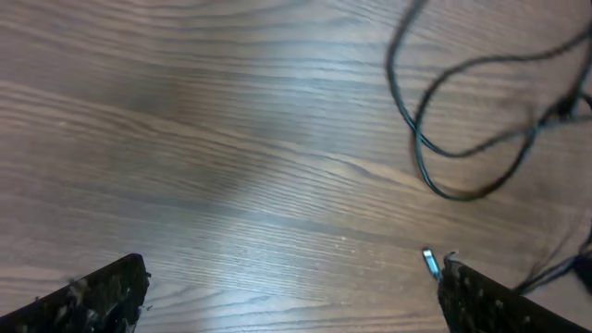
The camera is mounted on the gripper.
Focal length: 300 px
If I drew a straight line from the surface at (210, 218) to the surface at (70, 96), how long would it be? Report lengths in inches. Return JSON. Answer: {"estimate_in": 6.0}
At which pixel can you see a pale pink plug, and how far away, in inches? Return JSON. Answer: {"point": null, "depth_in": null}
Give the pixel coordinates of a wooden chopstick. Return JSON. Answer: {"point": null}
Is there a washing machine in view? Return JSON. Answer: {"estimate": false}
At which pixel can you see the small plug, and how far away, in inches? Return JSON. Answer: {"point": [430, 262], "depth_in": 13.2}
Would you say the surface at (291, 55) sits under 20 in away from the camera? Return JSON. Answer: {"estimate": true}
